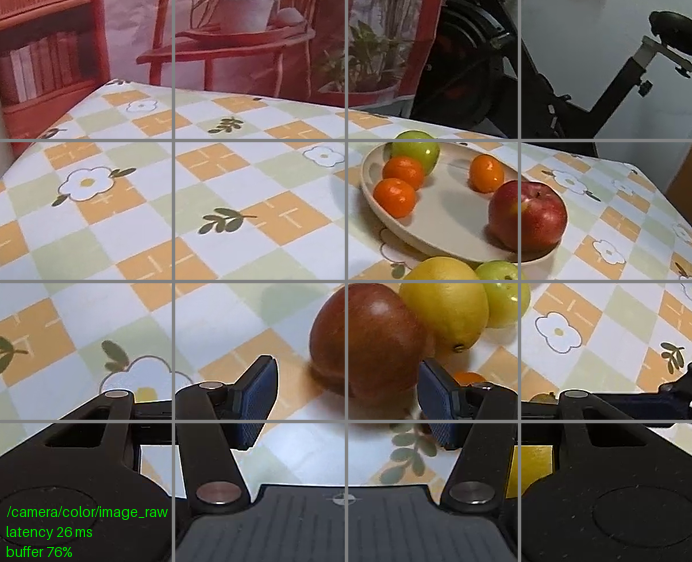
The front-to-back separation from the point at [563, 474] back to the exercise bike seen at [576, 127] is 42.4 in.
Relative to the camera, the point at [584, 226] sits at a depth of 17.0 in.
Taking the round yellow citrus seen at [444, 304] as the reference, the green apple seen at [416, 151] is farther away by 5.9 in.
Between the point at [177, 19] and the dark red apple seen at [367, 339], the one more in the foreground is the dark red apple seen at [367, 339].
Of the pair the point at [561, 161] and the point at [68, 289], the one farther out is the point at [561, 161].
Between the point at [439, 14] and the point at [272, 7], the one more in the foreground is the point at [272, 7].
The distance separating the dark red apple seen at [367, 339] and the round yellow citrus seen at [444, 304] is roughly 2.3 in.
